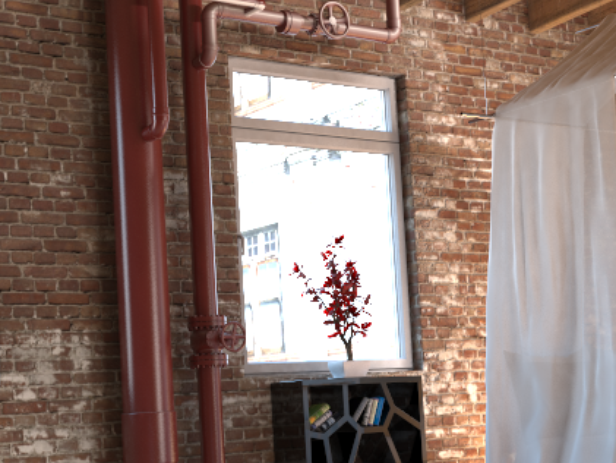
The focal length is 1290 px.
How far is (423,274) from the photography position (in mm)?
7831

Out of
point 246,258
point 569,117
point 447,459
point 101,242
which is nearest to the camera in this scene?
point 569,117

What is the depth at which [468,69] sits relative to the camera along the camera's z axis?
8.31 metres

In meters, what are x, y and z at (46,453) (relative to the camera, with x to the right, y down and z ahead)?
(-1.27, 1.08, 6.21)

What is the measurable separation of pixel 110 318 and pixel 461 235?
99.3 inches

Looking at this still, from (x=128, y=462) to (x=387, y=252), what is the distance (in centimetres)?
230

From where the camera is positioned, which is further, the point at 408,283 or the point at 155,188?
the point at 408,283

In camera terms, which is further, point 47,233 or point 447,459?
point 447,459

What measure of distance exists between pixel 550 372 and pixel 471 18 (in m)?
3.02

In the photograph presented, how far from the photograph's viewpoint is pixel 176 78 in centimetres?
698

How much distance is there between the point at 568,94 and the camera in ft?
20.0

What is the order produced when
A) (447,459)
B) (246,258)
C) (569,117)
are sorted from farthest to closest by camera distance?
1. (447,459)
2. (246,258)
3. (569,117)

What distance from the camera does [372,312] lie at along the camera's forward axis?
7.67 m

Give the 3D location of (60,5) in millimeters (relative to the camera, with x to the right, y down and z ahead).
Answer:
(-1266, -1148, 6627)

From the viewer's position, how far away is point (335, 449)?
7061mm

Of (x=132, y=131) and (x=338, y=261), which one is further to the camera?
(x=338, y=261)

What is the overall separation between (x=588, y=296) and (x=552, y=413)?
577 millimetres

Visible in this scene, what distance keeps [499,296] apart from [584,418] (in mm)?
765

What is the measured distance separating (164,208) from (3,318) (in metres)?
0.97

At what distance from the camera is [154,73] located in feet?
20.9

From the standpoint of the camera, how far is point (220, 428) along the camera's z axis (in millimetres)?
6525

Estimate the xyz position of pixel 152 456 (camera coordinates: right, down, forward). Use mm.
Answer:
(-749, 1093, 6204)

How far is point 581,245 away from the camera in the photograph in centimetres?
605
